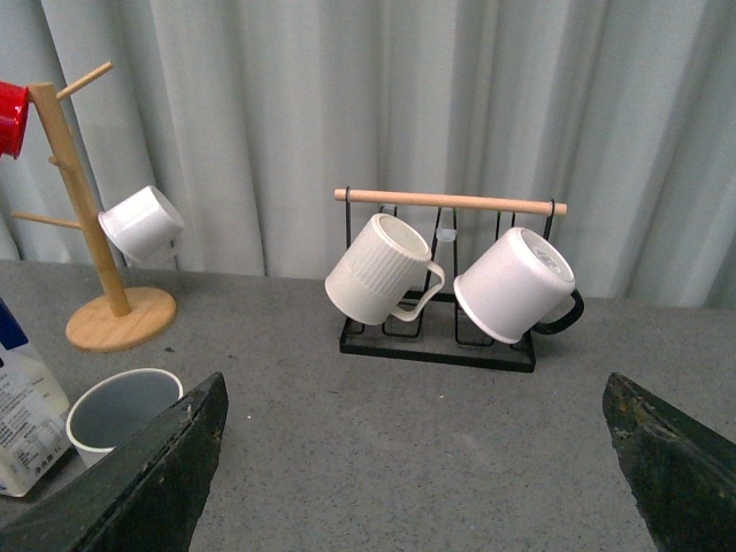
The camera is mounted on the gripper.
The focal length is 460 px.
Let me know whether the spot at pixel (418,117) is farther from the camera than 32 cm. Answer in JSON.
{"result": true}
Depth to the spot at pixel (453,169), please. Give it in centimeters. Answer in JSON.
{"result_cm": 58.9}
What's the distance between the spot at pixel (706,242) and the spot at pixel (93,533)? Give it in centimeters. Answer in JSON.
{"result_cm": 71.4}
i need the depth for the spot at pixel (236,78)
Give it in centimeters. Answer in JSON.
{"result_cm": 55.9}
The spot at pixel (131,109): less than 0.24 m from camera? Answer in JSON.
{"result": false}
